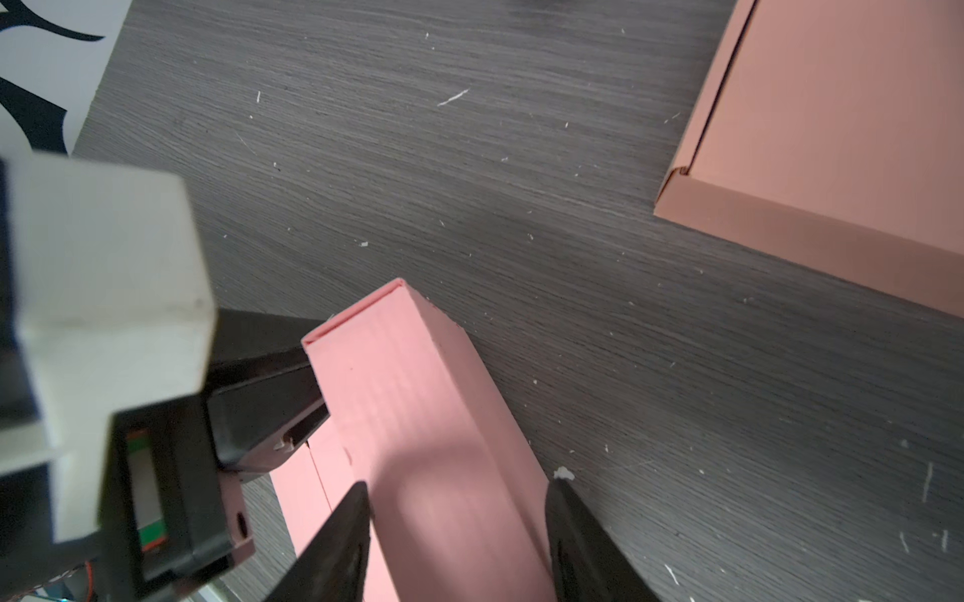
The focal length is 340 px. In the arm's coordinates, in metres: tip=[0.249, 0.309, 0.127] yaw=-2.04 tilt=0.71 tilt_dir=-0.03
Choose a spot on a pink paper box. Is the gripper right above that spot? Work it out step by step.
Pink paper box: at (430, 437)
Spot straight below the gripper: (457, 496)
Gap right in the image ≈ -0.009 m
Gap up in the image ≈ 0.015 m
Image right, in the arm's axes = (cos(yaw), sin(yaw)) = (cos(-2.04), sin(-2.04)) = (-0.452, -0.892)
Image up, in the arm's axes = (-sin(yaw), cos(yaw)) = (0.892, -0.452)
Move = gap right × image right + gap up × image up = -0.009 × (-0.452, -0.892) + 0.015 × (0.892, -0.452) = (0.017, 0.001) m
Target = tip + move = (0.249, 0.309) + (0.017, 0.001) = (0.266, 0.310) m
Distance to move = √(0.017² + 0.001²) = 0.017 m
Lined up (within 0.02 m)? 0.017 < 0.02, so yes
